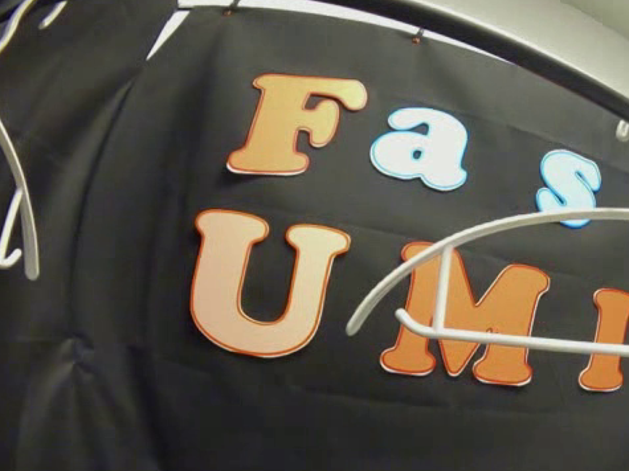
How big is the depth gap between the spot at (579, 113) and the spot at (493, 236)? ~14.6 centimeters
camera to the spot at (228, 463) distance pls ~73.7 centimeters
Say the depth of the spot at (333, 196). ~88.4 centimeters
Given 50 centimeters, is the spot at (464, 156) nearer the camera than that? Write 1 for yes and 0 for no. 0
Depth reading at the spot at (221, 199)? ~87.4 centimeters
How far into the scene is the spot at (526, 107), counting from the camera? ~100.9 centimeters
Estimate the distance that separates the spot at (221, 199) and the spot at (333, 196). ~23.3 centimeters
